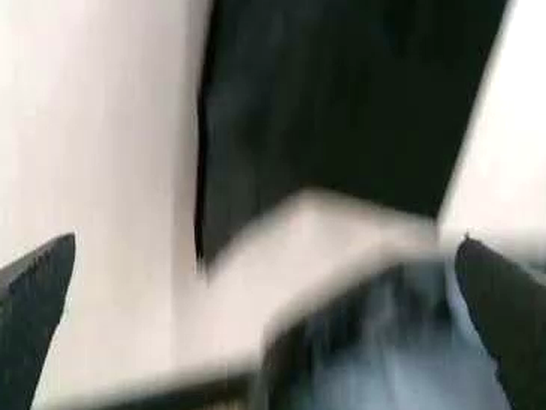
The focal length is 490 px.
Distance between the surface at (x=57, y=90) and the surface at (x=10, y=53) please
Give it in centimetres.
3.6 cm

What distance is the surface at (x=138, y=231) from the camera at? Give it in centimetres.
42.7 cm

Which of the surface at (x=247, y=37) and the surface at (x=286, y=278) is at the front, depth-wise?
The surface at (x=247, y=37)

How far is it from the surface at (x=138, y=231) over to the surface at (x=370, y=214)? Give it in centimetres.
23.8 cm

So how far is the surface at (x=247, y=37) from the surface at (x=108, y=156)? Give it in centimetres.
13.4 cm

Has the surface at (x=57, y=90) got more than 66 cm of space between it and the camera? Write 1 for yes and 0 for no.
0

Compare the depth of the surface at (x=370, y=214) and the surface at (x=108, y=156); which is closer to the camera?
The surface at (x=108, y=156)

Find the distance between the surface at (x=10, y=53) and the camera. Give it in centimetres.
32.7 cm

